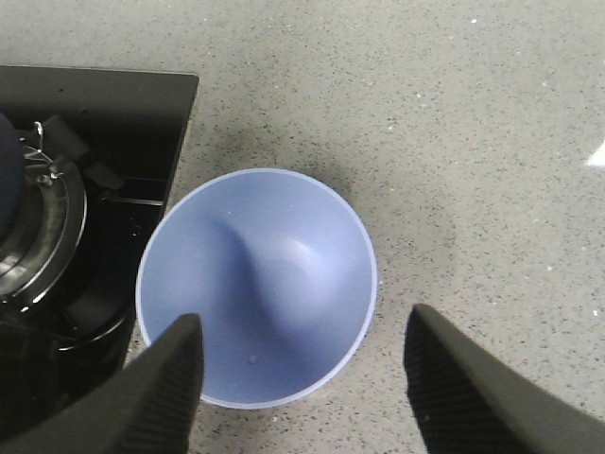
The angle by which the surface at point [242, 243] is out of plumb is 29 deg.
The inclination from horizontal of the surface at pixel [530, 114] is 0 deg.
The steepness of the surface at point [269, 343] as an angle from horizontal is 5 deg.
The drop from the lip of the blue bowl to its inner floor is 0.06 m.
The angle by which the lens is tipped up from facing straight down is 22 deg.
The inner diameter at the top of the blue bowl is 0.14 m.
